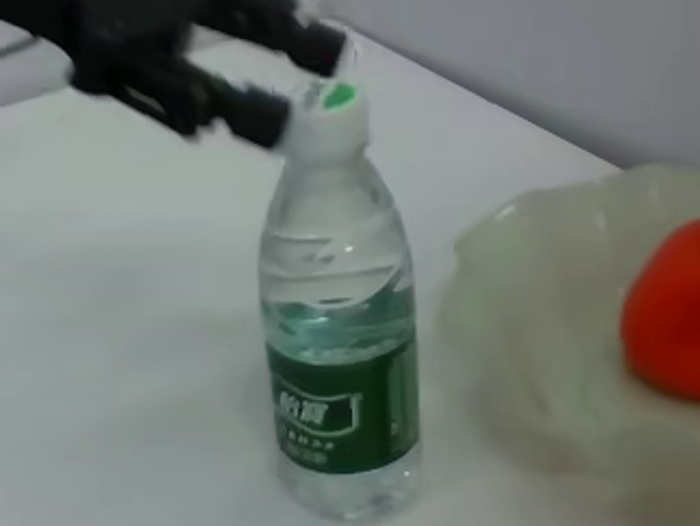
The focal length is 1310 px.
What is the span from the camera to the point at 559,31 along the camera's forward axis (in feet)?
2.689

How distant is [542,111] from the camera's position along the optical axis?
85.8 cm

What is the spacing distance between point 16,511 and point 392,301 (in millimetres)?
195

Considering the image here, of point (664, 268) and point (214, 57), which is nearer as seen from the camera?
point (664, 268)

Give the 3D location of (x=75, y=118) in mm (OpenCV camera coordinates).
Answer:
(-192, -102, 913)

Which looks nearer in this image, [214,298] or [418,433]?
[418,433]

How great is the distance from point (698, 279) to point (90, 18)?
27.7 centimetres

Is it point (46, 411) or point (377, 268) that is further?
point (46, 411)

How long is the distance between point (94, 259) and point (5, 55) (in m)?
0.233

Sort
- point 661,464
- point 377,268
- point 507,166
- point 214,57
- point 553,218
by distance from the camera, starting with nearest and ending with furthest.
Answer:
point 377,268 → point 661,464 → point 553,218 → point 507,166 → point 214,57

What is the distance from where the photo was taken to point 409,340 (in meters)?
0.511

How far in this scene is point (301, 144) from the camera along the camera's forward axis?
0.469m

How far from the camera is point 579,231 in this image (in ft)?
2.140

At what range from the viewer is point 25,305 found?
2.305ft

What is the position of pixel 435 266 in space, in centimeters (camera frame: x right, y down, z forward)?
(4.6, 0.2, 71.2)

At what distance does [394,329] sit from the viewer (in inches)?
19.70

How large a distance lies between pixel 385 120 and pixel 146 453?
356mm

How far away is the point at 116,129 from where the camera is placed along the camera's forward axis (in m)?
0.894

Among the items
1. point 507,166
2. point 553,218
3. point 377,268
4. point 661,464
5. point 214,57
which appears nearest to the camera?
point 377,268

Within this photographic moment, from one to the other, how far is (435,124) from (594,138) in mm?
100

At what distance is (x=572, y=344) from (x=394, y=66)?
0.371 m

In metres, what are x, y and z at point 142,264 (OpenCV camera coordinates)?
(-0.117, 0.000, 0.734)

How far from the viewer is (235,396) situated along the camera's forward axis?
0.621m
